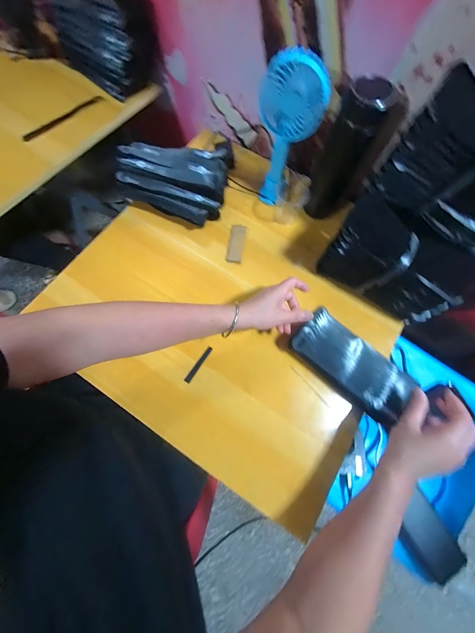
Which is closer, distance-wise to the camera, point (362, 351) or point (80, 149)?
point (362, 351)

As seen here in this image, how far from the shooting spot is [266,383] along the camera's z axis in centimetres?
39.5

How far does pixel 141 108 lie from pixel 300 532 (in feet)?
2.995

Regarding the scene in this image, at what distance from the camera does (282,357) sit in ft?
1.338

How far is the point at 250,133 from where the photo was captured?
1.831 ft

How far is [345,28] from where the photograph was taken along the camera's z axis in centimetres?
35.0

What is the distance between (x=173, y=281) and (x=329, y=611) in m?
0.491

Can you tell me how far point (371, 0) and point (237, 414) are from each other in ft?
2.089

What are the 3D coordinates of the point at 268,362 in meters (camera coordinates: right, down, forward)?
(0.053, 0.081, 0.403)

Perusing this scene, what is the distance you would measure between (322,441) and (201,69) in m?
0.891

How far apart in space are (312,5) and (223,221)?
0.340m

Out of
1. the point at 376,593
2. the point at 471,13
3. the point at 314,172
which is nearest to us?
the point at 376,593

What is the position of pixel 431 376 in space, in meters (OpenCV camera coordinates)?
(0.428, 0.133, 0.513)

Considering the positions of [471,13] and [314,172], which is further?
[314,172]

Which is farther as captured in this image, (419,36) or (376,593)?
(419,36)

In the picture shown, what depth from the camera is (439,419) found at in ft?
1.068

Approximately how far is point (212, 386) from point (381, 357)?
28.3cm

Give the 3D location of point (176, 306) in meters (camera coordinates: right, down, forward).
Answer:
(-0.085, -0.014, 0.322)

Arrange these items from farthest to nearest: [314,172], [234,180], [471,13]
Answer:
[234,180]
[314,172]
[471,13]

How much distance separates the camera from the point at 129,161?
44.3 cm

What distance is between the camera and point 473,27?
11.80 inches

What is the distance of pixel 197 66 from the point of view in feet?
1.973

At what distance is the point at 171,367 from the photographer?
1.302ft
